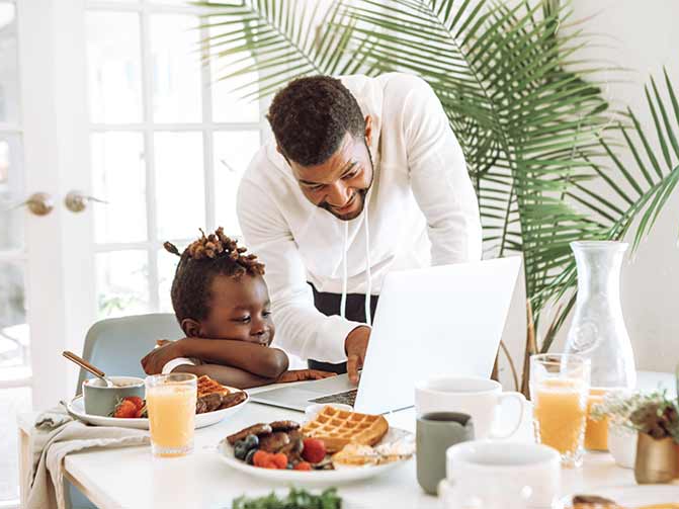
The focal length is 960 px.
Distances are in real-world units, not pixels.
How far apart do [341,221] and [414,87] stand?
1.08 feet

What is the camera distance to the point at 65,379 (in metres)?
3.14

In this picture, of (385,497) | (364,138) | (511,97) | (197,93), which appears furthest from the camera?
(197,93)

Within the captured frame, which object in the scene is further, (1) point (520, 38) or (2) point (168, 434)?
(1) point (520, 38)

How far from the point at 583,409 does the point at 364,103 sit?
102 cm

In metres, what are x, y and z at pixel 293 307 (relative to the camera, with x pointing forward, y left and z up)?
(2.08, 0.10, -0.11)

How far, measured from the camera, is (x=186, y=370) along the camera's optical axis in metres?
1.72

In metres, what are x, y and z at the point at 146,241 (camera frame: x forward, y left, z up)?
(3.32, 0.67, 0.05)

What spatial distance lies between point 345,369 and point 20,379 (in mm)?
1373

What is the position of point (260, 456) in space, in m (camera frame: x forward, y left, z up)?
(1.17, 0.10, -0.25)

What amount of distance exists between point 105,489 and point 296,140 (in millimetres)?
784

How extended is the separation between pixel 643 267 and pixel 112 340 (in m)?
1.77

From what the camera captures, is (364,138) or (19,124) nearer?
(364,138)

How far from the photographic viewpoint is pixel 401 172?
2.09 m

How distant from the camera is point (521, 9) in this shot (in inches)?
138

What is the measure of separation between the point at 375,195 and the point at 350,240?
0.40 feet

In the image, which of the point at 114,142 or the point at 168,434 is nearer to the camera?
the point at 168,434

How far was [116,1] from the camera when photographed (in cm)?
322

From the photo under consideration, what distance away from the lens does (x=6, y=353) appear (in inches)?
122

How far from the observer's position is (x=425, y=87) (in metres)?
2.14

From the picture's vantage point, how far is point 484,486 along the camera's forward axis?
0.93 m

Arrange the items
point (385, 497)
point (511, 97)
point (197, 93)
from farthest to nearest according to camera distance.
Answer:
point (197, 93)
point (511, 97)
point (385, 497)

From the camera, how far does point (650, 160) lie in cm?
282
